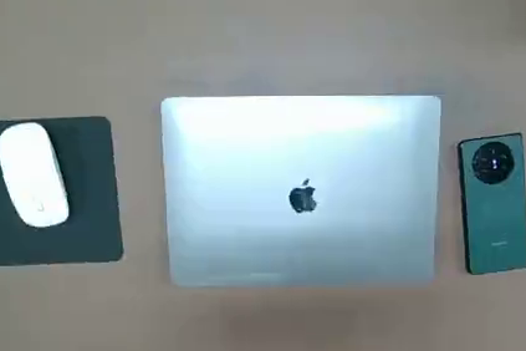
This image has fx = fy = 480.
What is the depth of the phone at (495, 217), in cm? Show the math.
Physical size ≈ 15.4 cm
Edge pixels: (489, 138), (499, 270)
Size in pixels = √((499 − 489)² + (270 − 138)²) = 132 px
Distance = focal length × physical size ÷ size in pixels = 480 × 15.4 ÷ 132 = 56.0 cm
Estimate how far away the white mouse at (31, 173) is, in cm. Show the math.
Physical size ≈ 11.1 cm
Edge pixels: (18, 125), (46, 225)
Size in pixels = √((46 − 18)² + (225 − 125)²) = 104 px
Distance = focal length × physical size ÷ size in pixels = 480 × 11.1 ÷ 104 = 51.2 cm
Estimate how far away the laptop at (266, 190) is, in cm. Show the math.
Physical size ≈ 30.4 cm
Edge pixels: (165, 192), (436, 189)
Size in pixels = √((436 − 165)² + (192 − 189)²) = 271 px
Distance = focal length × physical size ÷ size in pixels = 480 × 30.4 ÷ 271 = 53.8 cm
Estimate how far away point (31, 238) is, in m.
0.55
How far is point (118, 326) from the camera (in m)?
0.57
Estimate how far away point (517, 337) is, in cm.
58.7
